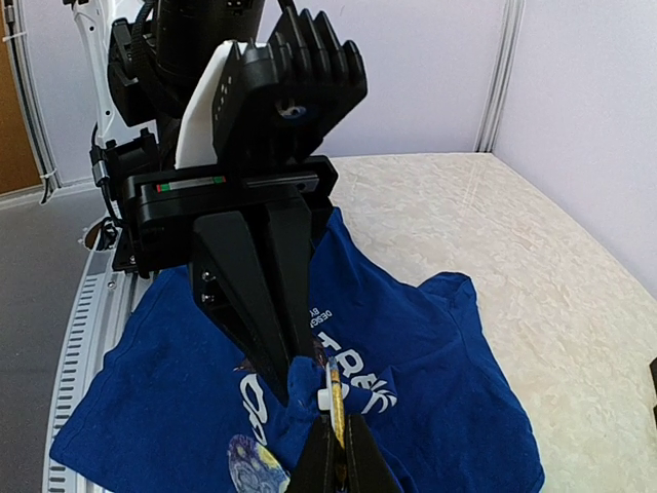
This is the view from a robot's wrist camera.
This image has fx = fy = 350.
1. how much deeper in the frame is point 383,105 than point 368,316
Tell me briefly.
331 millimeters more distance.
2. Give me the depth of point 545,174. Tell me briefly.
About 667 millimeters from the camera.
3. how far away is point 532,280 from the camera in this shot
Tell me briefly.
Estimated at 441 millimeters.
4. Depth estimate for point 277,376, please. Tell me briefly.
122 millimeters from the camera.
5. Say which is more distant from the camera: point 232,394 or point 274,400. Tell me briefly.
I think point 232,394.
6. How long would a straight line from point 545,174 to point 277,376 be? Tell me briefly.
I'd say 766 millimeters.
